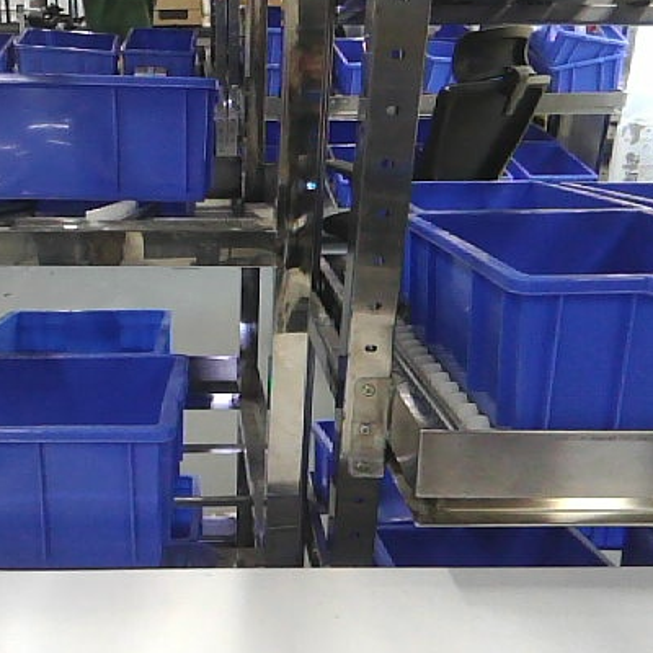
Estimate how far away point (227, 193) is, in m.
1.497
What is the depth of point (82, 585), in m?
0.822
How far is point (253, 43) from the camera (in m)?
1.355
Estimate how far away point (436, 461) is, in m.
0.766
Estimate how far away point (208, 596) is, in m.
0.810
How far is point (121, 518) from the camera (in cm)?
90.3
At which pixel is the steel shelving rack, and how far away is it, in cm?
(439, 474), 77.0 cm
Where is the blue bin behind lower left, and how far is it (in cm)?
(61, 330), 161.5 cm
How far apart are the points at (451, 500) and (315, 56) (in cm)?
44.5
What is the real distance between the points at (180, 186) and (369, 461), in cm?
50.2
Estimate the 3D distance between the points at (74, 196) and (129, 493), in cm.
48.7
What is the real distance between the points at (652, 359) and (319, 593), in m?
0.391
